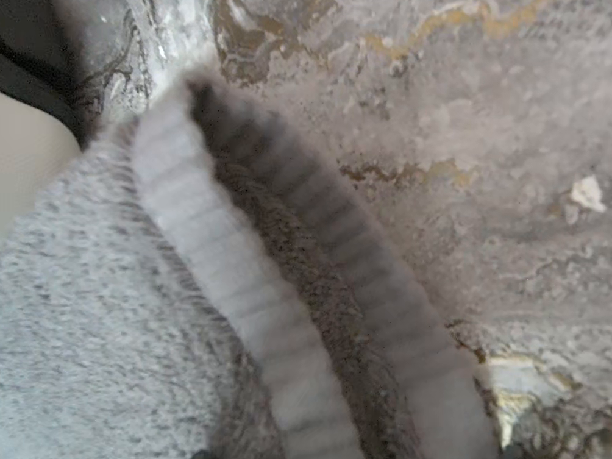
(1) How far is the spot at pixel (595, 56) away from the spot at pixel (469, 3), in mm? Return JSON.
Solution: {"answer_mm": 28}
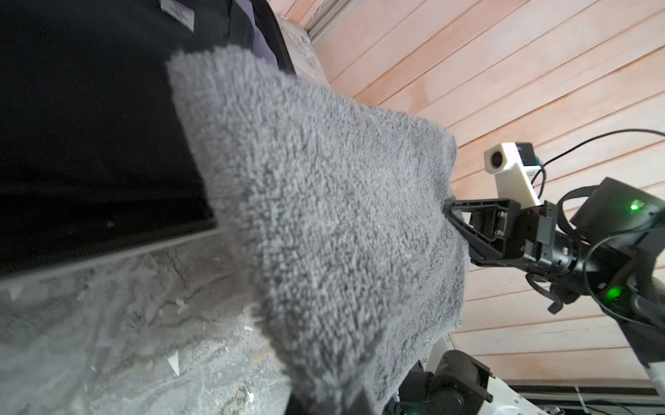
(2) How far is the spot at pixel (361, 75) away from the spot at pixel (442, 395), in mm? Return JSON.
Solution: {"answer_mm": 678}
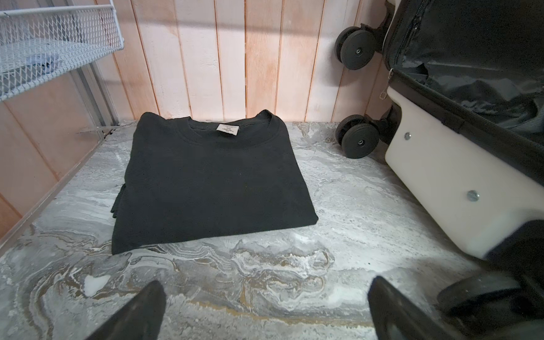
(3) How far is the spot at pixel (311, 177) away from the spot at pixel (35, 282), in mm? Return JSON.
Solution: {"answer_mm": 314}
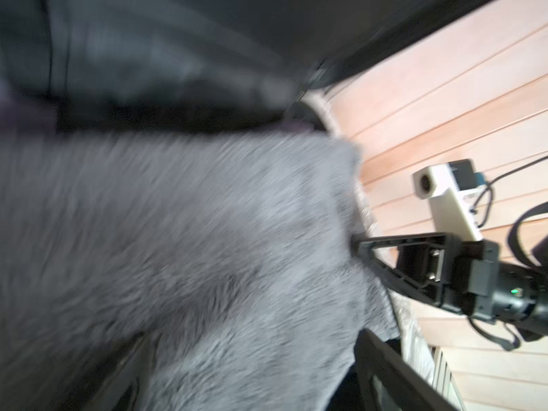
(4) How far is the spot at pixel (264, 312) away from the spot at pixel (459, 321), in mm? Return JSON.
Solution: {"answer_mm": 714}
